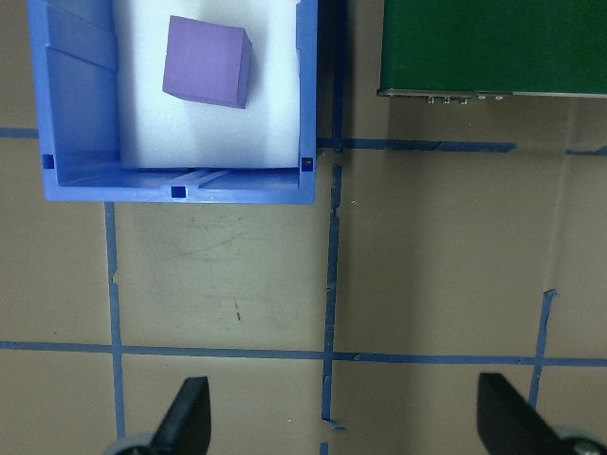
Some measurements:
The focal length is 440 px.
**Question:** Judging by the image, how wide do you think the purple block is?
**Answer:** Approximately 6.8 centimeters

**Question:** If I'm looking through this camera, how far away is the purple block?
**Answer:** Approximately 35.4 centimeters

